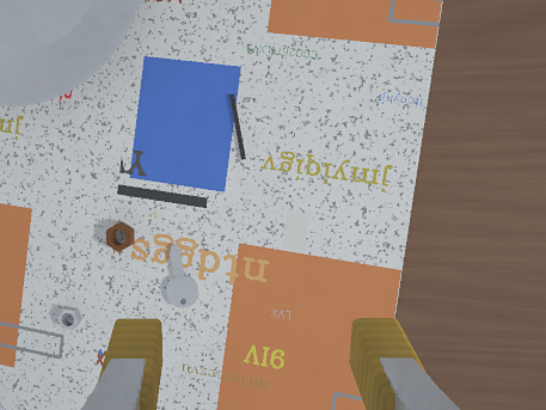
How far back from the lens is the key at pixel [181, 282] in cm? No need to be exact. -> 39
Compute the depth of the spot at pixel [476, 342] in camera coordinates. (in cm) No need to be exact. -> 38
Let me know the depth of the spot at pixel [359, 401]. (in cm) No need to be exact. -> 39
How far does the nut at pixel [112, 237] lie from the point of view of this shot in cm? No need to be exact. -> 39
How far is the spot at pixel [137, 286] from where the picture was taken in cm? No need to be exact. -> 40
